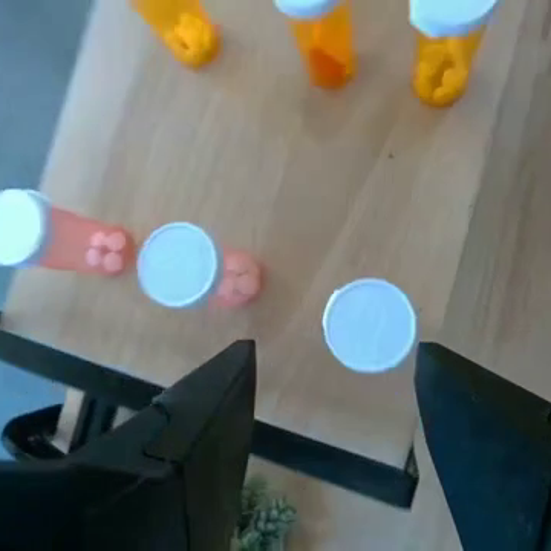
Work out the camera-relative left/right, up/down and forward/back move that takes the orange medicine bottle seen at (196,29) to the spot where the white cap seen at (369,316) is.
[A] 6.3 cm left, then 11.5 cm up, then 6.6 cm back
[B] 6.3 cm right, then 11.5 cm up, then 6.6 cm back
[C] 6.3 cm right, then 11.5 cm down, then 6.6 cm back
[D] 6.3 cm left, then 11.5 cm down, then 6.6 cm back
C
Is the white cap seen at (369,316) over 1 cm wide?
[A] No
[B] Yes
B
